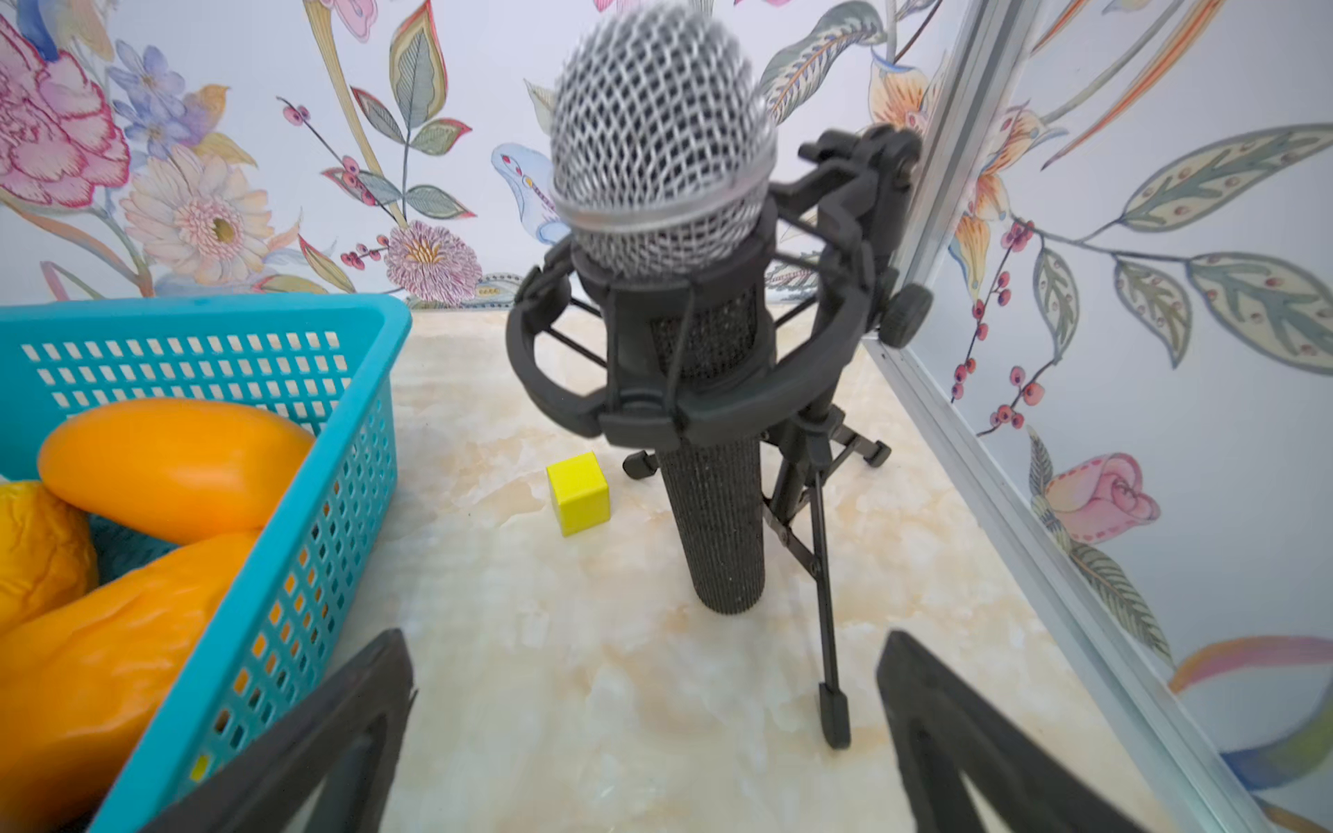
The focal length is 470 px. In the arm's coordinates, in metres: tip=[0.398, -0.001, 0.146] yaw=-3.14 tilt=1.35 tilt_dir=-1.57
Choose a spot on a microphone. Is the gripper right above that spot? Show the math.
Microphone: pixel (659, 138)
Spot straight below the gripper: (649, 831)
Offset right in the image: about 0.000 m
Offset up in the image: about 0.058 m
Image right, in the arm's axes = (cos(yaw), sin(yaw)) = (cos(-3.14), sin(-3.14)) = (-1.000, -0.002)
Image up, in the arm's axes = (-sin(yaw), cos(yaw)) = (0.002, -1.000)
Move = offset right * image right + offset up * image up = 0.000 * (-1.000, -0.002) + 0.058 * (0.002, -1.000) = (0.000, -0.058) m
Goal = tip + move = (0.398, -0.001) + (0.000, -0.058) = (0.398, -0.059) m
Length of the move = sqrt(0.000^2 + (-0.058)^2) = 0.058 m
Lined up (within 0.02 m)? 0.058 >= 0.02, so no
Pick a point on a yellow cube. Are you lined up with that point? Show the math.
Yellow cube: pixel (577, 494)
Spot straight below the gripper: (649, 831)
Offset right in the image: about -0.042 m
Offset up in the image: about 0.127 m
Image right, in the arm's axes = (cos(yaw), sin(yaw)) = (cos(-3.14), sin(-3.14)) = (-1.000, -0.002)
Image up, in the arm's axes = (-sin(yaw), cos(yaw)) = (0.002, -1.000)
Move = offset right * image right + offset up * image up = -0.042 * (-1.000, -0.002) + 0.127 * (0.002, -1.000) = (0.042, -0.127) m
Goal = tip + move = (0.398, -0.001) + (0.042, -0.127) = (0.440, -0.128) m
Length of the move = sqrt(0.042^2 + (-0.127)^2) = 0.134 m
Lined up (within 0.02 m)? 0.134 >= 0.02, so no
